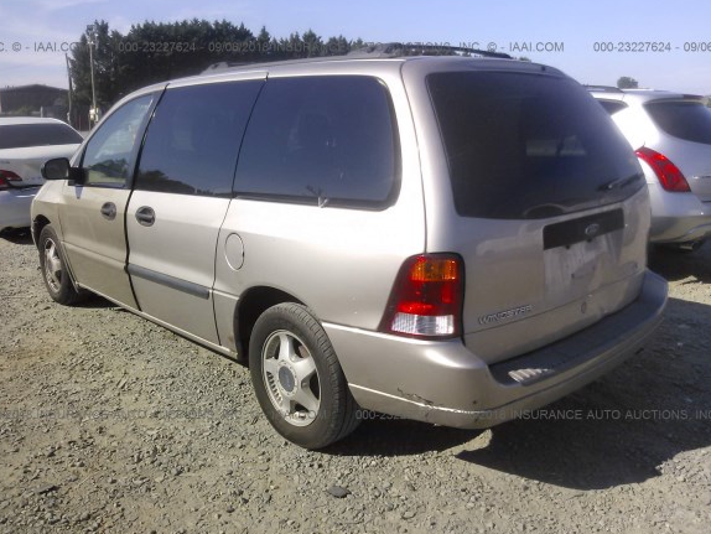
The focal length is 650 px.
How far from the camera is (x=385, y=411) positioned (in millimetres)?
2741

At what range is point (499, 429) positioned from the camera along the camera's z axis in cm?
338

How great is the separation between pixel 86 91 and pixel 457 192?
55380mm

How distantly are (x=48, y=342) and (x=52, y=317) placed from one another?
61 cm

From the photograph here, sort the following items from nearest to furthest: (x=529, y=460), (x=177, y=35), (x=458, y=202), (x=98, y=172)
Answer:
1. (x=458, y=202)
2. (x=529, y=460)
3. (x=98, y=172)
4. (x=177, y=35)

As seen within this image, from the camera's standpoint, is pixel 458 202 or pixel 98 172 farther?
pixel 98 172

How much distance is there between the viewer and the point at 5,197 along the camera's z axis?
797cm

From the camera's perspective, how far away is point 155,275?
3904 mm

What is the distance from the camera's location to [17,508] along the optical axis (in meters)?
2.77

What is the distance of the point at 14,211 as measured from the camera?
7.99 m

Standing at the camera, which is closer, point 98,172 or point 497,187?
point 497,187

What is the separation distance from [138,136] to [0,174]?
481 cm

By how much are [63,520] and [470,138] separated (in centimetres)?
232

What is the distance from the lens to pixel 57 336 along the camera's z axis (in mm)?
4836

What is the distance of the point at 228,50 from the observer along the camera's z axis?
147 ft

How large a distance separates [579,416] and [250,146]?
7.38 feet

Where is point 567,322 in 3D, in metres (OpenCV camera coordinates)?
(0.96, 0.25, 2.96)

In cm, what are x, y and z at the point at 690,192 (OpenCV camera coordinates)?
(291, -65, 567)

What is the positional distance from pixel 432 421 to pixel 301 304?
809mm

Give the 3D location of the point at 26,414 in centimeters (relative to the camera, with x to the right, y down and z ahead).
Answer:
(-185, 83, 362)

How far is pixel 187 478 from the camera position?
2.98 m

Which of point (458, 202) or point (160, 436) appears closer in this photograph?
point (458, 202)

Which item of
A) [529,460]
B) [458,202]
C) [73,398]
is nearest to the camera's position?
[458,202]
